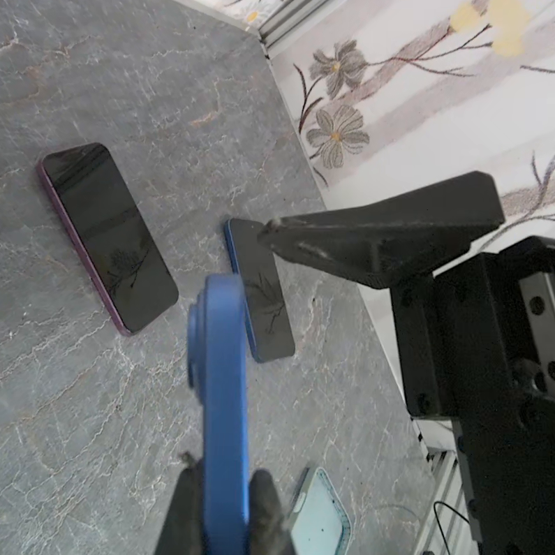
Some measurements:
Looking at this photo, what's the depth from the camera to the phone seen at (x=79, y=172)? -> The phone seen at (x=79, y=172) sits about 37.3 centimeters away.
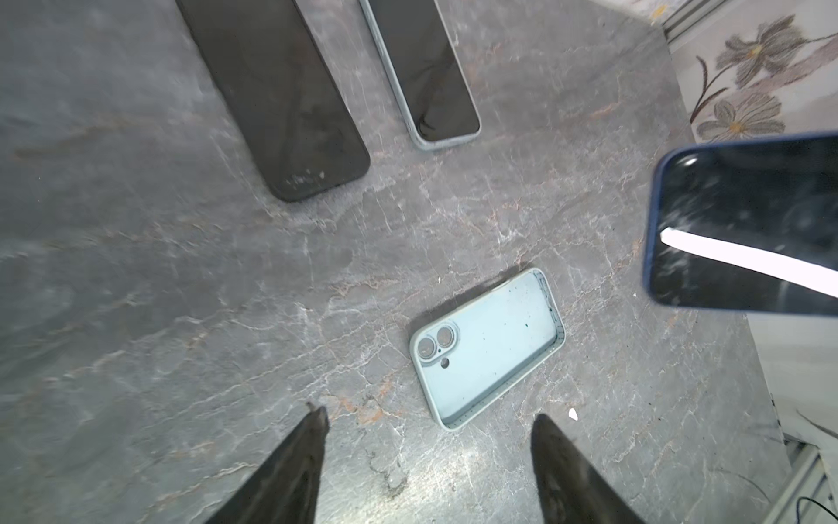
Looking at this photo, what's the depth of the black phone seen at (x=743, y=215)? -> The black phone seen at (x=743, y=215) sits about 12.0 centimeters away.
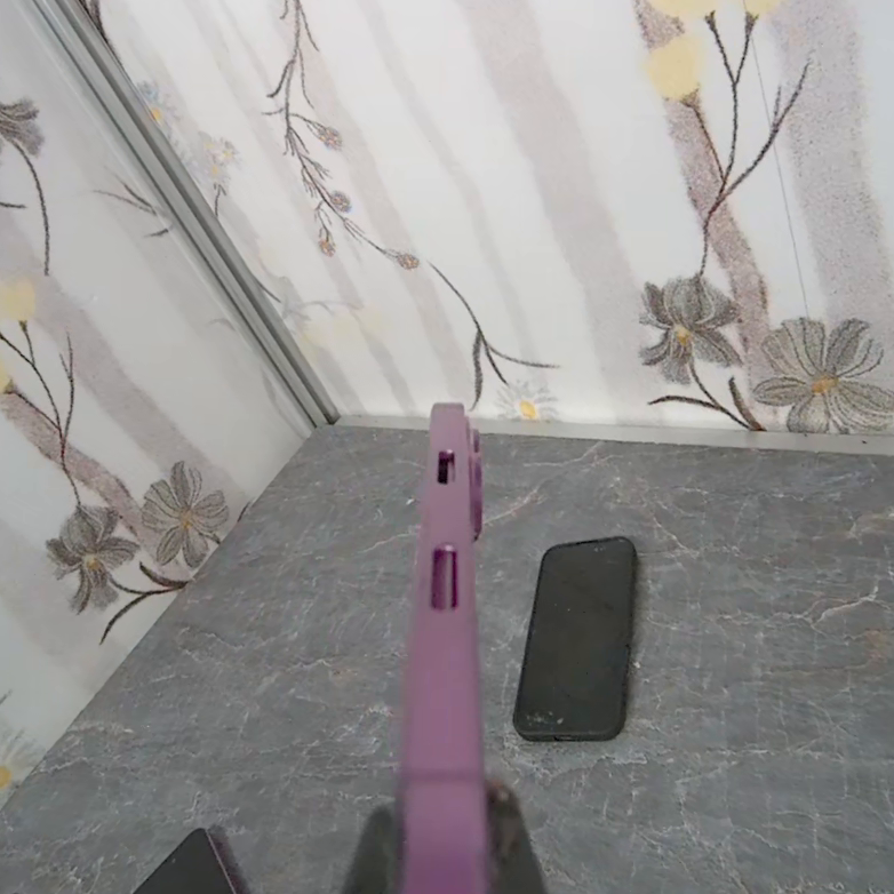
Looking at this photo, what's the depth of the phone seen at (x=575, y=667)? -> The phone seen at (x=575, y=667) sits about 52.2 centimeters away.
